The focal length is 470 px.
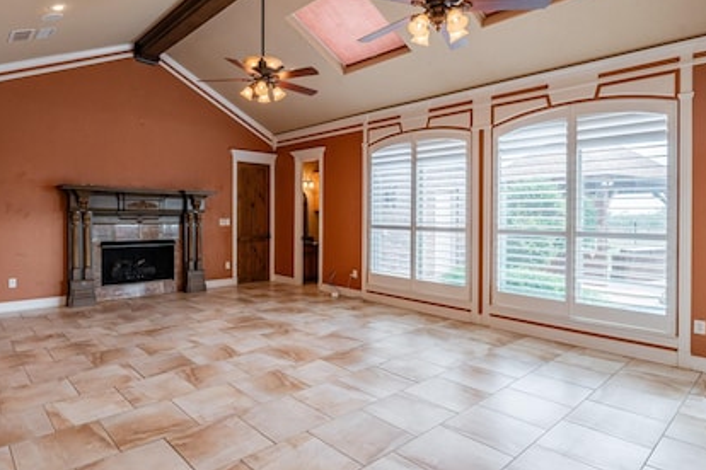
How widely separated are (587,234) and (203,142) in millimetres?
5665

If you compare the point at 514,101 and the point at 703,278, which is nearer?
the point at 703,278

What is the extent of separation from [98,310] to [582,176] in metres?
5.90

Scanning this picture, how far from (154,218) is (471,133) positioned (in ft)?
15.5

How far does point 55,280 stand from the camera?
6015 mm

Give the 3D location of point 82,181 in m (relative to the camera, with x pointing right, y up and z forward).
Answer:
(-3.83, 0.77, 6.19)

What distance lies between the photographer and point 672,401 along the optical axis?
3.68 metres

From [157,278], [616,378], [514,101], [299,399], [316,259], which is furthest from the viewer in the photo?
[316,259]

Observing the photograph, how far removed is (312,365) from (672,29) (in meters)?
4.24

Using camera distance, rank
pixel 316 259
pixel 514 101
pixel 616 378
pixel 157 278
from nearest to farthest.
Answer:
1. pixel 616 378
2. pixel 514 101
3. pixel 157 278
4. pixel 316 259

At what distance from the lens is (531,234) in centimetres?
530

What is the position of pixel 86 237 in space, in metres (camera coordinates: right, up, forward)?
(-3.70, -0.03, 6.10)

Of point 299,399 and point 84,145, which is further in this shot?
point 84,145

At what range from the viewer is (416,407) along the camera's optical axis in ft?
10.9

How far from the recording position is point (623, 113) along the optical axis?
4620 millimetres

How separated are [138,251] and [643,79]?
662cm

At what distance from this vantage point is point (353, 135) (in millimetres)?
7219

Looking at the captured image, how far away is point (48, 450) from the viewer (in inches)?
99.2

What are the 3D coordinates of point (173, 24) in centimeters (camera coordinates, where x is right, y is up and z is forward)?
(-219, 255, 529)

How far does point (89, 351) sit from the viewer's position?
422 cm

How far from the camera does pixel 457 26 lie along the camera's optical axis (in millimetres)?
2851

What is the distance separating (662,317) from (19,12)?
255 inches

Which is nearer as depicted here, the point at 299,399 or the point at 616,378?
the point at 299,399
